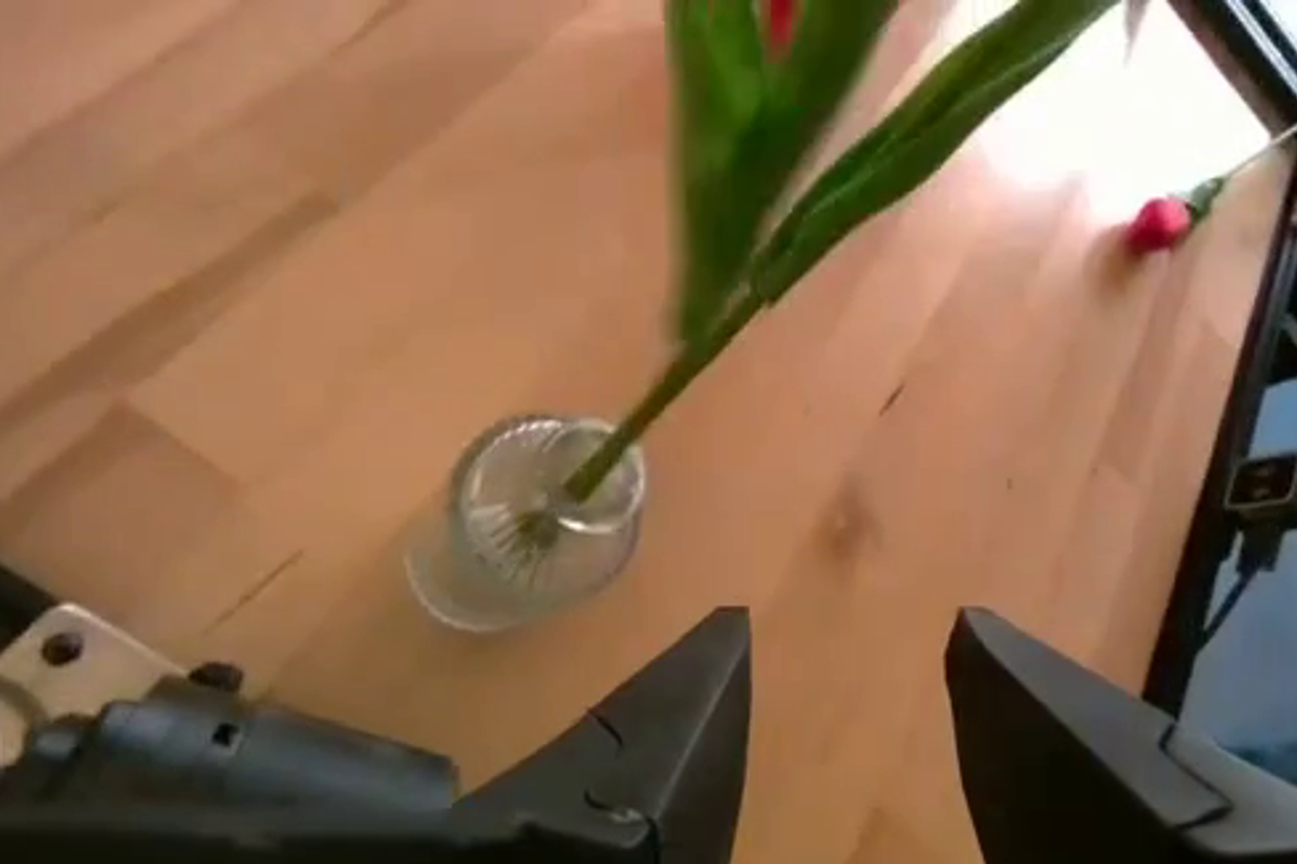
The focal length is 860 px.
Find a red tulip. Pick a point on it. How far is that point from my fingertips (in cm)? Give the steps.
Where the fingertips would meet: pixel (837, 637), depth ≈ 11.0 cm
Red tulip: pixel (1160, 227), depth ≈ 60.6 cm
Forward = object depth − fingertip depth = 60.6 − 11.0 = 49.6 cm
Right of the fingertips ≈ 27.5 cm
Down from the fingertips ≈ -20.3 cm
Straight-line distance = √(forward² + right² + down²) = √(49.6² + 27.5² + (-20.3)²) = 60.2 cm
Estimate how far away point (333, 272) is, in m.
0.321
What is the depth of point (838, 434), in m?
0.434
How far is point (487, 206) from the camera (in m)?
0.360
